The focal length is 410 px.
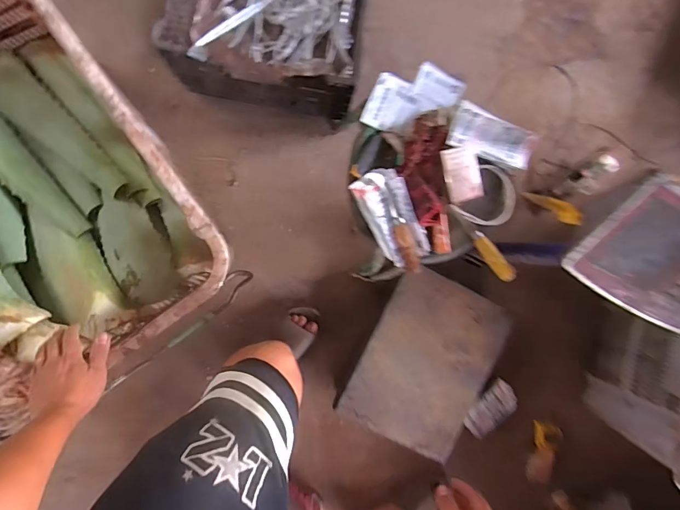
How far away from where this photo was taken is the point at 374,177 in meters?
0.69

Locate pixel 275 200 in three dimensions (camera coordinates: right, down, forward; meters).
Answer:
(-0.168, -0.143, 1.062)

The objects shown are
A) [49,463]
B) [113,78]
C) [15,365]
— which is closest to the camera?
[49,463]

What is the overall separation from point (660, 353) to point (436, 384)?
1.585 feet

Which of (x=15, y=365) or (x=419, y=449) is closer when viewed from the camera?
(x=15, y=365)

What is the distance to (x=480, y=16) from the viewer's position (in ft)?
3.60

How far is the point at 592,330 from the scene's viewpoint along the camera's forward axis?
3.485 feet

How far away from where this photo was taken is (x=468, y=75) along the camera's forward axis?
108.2cm

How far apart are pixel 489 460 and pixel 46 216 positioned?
1304 mm

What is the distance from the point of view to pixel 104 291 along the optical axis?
2.454 ft

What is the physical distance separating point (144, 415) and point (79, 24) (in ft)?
3.15

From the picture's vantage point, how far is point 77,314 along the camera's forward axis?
72.8 centimetres

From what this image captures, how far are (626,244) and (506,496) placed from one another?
97.3 cm

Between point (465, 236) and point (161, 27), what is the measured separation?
706 millimetres

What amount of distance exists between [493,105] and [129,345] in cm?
100.4

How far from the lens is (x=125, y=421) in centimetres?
102.3

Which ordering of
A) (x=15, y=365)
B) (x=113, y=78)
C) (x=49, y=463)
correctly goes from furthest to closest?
(x=113, y=78)
(x=15, y=365)
(x=49, y=463)

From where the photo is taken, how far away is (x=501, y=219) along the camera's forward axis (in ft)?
2.34

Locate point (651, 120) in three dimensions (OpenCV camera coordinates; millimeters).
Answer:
(841, -364, 1106)

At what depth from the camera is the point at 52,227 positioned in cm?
76.3

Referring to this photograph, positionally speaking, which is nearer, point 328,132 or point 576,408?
point 328,132

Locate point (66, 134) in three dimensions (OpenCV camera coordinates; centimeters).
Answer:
(-53.1, -23.3, 79.5)

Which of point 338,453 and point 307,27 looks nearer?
point 307,27
